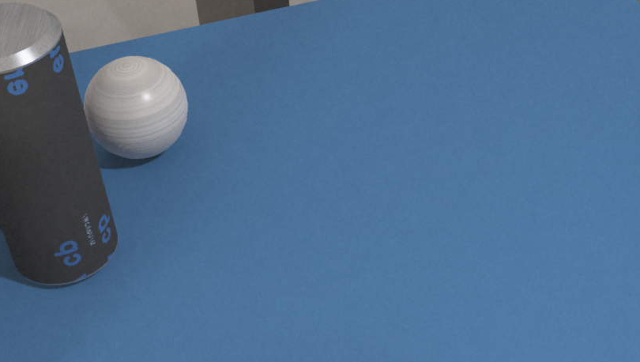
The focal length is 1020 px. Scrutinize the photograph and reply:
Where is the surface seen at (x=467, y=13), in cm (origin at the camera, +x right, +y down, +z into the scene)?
(9.7, -11.0, 66.8)

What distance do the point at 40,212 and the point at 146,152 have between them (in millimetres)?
98

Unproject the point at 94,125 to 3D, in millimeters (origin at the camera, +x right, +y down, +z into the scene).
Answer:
(-121, -30, 545)

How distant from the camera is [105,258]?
0.504 meters

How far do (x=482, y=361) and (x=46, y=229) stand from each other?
20.9 cm

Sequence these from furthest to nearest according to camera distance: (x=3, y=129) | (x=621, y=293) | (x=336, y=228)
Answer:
(x=336, y=228), (x=621, y=293), (x=3, y=129)

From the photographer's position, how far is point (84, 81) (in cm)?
63.5

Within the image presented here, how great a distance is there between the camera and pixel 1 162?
0.447m

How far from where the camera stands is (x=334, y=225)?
52.3 cm

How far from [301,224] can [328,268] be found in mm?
35

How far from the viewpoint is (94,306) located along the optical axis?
49.1cm

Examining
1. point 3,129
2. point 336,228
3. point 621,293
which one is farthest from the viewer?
point 336,228

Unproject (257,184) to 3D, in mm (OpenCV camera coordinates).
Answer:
(-34, 2, 551)

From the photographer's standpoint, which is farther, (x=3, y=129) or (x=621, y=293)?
(x=621, y=293)

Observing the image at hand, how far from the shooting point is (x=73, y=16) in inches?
93.39

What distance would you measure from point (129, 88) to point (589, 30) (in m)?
0.296

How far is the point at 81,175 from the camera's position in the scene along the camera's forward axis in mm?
468

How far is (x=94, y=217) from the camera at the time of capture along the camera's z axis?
48.6 centimetres

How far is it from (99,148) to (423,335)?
0.752 ft

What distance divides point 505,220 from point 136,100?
20.2 centimetres

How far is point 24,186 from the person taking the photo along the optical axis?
17.92 inches

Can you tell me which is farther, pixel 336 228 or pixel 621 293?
pixel 336 228
